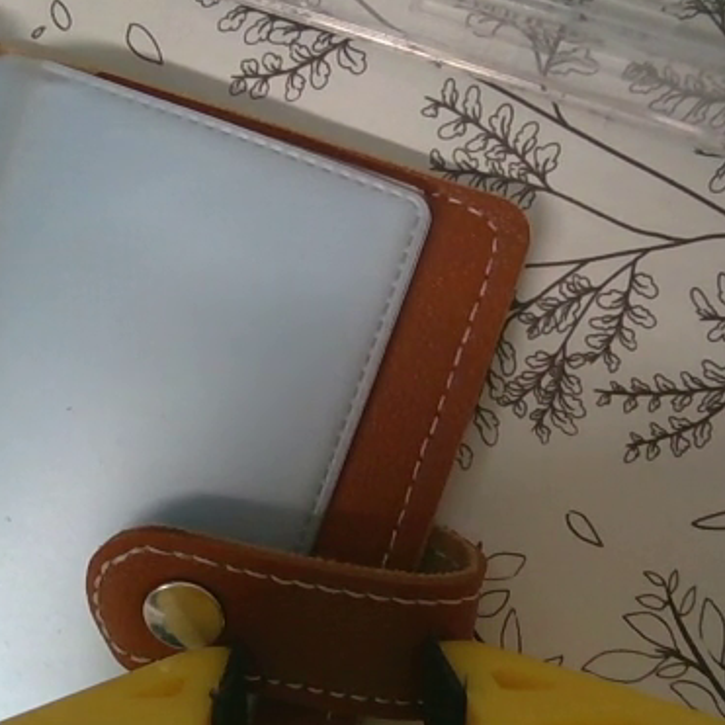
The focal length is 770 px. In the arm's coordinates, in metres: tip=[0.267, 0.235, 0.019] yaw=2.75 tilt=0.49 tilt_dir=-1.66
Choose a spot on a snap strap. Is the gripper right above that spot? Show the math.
Snap strap: at (284, 604)
Where the gripper would land: (337, 679)
Offset right in the picture ~ -0.005 m
Offset up in the picture ~ 0.011 m
Picture right, in the arm's axes = (cos(yaw), sin(yaw)) = (cos(2.75), sin(2.75)) = (-0.924, 0.382)
Picture up, in the arm's axes = (-sin(yaw), cos(yaw)) = (-0.382, -0.924)
Move = offset right * picture right + offset up * picture up = -0.005 * (-0.924, 0.382) + 0.011 * (-0.382, -0.924) = (0.000, -0.012) m
Target = tip + move = (0.267, 0.235) + (0.000, -0.012) = (0.267, 0.223) m
Length of the move = sqrt(0.000**2 + (-0.012)**2) = 0.012 m
Lined up (within 0.02 m)? 0.012 < 0.02, so yes
